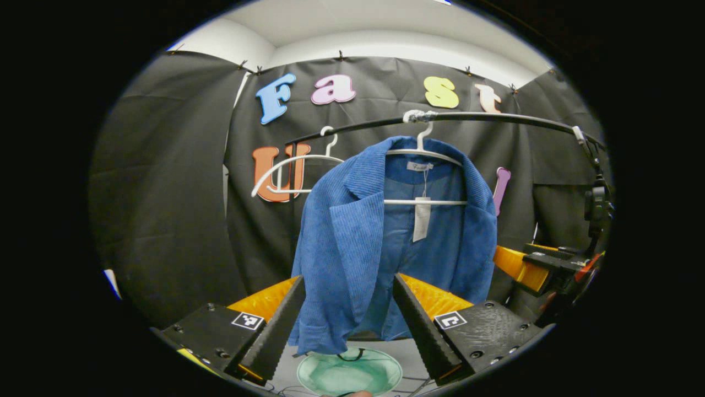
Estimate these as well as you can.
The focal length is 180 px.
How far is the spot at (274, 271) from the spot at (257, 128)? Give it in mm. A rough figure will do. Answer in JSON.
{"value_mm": 891}

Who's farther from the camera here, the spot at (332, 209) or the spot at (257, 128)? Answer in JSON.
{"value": "spot at (257, 128)"}

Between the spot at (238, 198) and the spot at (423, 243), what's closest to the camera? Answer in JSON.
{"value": "spot at (423, 243)"}

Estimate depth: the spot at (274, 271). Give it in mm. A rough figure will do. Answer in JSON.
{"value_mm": 846}

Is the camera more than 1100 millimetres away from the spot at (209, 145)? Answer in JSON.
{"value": false}

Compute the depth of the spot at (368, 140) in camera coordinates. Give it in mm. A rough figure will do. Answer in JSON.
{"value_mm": 703}

